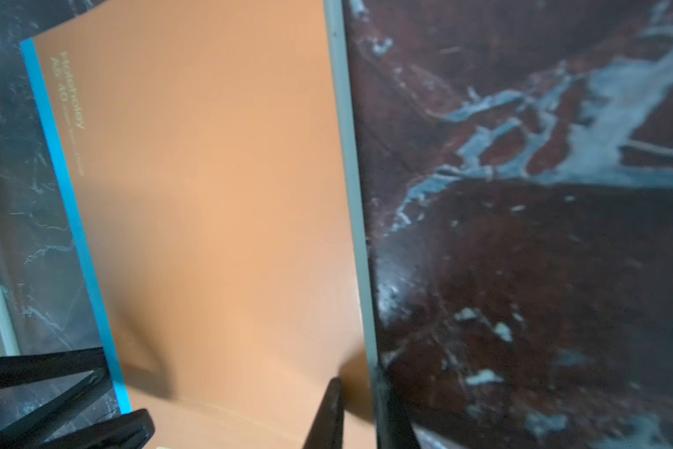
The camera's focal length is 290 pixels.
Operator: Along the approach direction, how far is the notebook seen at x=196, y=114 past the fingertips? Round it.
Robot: about 4 centimetres
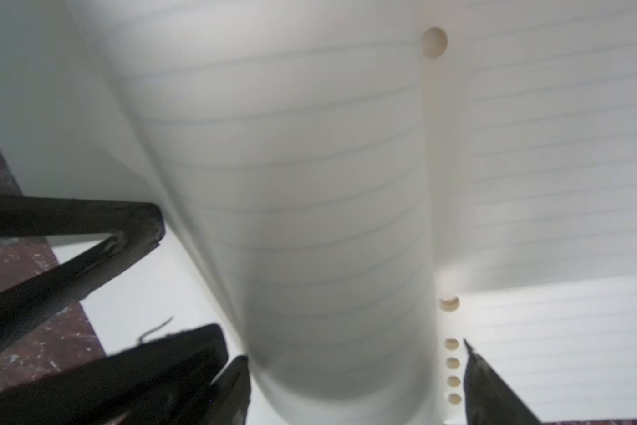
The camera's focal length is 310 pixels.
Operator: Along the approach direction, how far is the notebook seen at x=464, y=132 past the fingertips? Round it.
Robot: about 3 centimetres
